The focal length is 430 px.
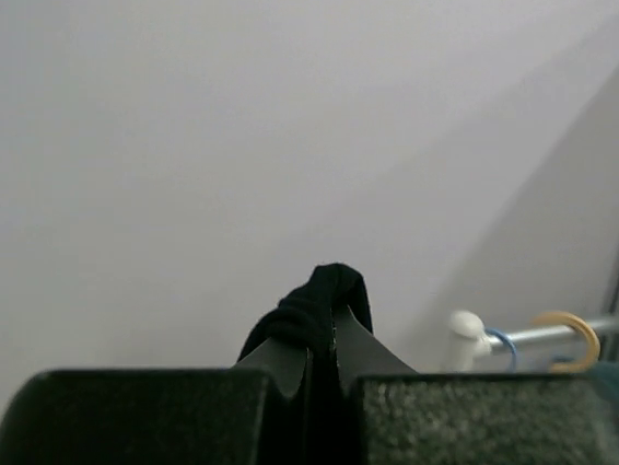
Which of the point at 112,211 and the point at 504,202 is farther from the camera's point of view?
the point at 504,202

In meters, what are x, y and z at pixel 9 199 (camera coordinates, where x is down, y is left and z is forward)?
(-0.028, 0.259, 0.371)

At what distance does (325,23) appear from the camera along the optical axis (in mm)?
430

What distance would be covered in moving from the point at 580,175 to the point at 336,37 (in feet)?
1.435

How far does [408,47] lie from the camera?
1.542 feet

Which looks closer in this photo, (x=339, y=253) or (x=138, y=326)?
(x=138, y=326)

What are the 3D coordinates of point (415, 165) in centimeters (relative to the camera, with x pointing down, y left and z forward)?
(-8.1, -12.8, 51.1)

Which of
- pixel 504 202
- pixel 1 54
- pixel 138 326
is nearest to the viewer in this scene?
pixel 1 54

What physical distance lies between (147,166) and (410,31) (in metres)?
0.317

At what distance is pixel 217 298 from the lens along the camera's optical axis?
463mm

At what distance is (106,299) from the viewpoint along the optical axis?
0.422 metres

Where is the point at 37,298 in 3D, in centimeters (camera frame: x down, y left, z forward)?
(6.2, 25.5, 39.9)

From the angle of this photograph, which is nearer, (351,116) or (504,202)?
(351,116)

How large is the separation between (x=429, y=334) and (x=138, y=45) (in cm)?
49.4

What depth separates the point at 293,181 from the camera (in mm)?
460

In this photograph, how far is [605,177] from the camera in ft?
2.104

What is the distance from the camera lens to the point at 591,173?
0.626m

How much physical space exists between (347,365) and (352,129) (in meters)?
0.417

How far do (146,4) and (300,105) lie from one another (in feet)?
0.532

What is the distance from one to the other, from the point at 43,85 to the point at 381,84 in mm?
323

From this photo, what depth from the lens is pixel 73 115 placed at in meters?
0.372

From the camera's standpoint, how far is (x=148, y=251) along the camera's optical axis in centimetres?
42.4

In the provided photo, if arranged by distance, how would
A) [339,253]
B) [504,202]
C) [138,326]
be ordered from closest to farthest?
[138,326], [339,253], [504,202]
